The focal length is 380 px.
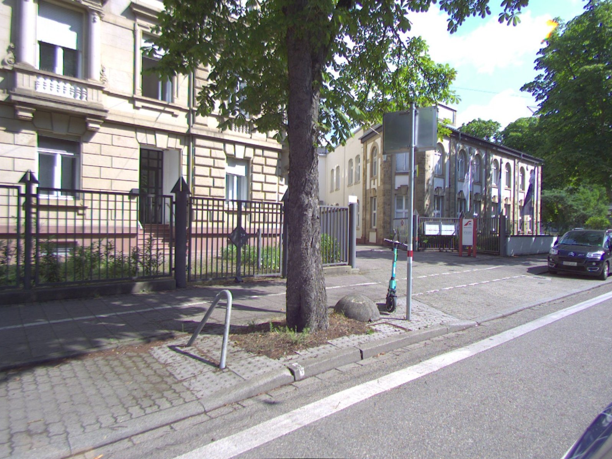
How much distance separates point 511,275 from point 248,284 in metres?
8.54

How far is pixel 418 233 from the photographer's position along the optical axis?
20739 millimetres

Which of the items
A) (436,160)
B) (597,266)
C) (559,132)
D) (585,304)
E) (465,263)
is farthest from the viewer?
(436,160)

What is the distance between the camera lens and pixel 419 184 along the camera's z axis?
24.6 meters

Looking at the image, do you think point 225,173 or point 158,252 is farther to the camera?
point 225,173

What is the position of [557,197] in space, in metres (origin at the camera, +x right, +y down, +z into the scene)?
(26.90, -3.30, 40.46)

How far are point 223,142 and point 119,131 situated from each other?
383 centimetres

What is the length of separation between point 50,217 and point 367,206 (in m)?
21.2

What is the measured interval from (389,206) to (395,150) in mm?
19123

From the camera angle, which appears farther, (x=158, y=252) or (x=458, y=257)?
(x=458, y=257)

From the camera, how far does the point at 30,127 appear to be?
11.4m

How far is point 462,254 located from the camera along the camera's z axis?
18.1 metres

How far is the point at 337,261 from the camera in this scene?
12.6 metres

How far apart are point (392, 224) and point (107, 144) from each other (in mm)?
17774

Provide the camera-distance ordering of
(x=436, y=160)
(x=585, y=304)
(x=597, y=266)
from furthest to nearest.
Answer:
1. (x=436, y=160)
2. (x=597, y=266)
3. (x=585, y=304)

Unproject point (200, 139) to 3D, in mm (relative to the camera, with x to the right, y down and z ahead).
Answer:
(-4052, -3301, 14517)

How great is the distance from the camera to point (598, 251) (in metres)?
12.6

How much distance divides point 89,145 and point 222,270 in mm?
6163

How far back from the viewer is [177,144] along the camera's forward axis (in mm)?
14201

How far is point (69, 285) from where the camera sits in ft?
23.2

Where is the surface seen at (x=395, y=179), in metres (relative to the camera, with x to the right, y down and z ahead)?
(5.94, -3.17, 25.16)

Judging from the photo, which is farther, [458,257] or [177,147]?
[458,257]

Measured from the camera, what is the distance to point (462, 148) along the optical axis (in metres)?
28.0
